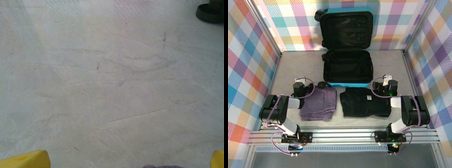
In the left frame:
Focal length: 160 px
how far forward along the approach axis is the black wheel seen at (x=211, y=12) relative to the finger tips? 24.6 cm
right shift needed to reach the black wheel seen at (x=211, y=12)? yes
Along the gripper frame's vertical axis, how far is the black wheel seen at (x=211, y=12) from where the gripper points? 8.7 cm up
